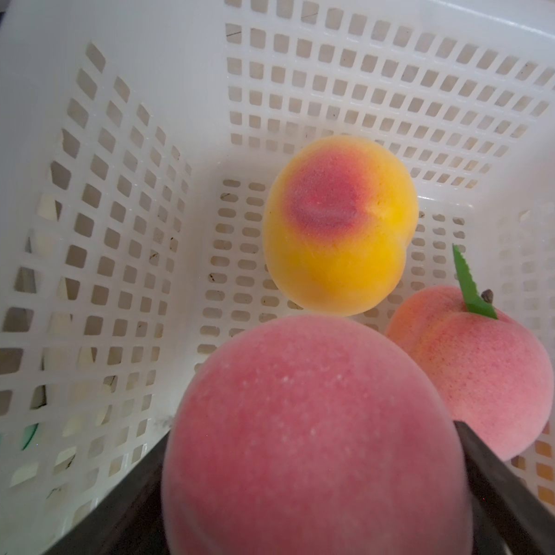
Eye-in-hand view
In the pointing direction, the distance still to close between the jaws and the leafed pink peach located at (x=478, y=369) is 3 cm.
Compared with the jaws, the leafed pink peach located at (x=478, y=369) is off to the right.
